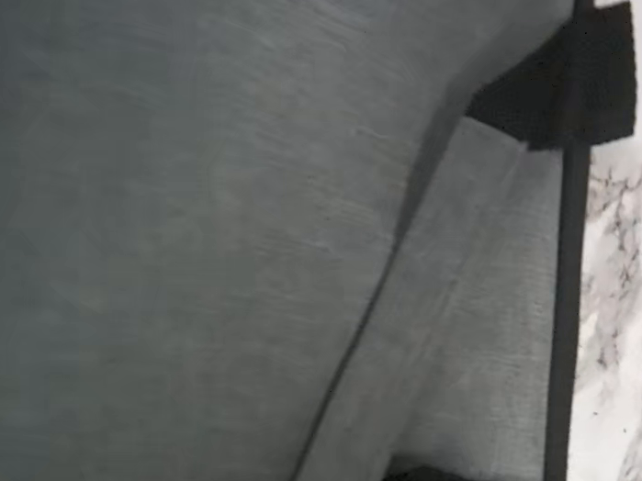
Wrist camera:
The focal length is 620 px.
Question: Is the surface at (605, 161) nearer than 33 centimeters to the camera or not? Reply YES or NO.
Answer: YES

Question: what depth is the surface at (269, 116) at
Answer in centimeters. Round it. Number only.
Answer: 16

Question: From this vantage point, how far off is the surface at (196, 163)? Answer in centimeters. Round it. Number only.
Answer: 15

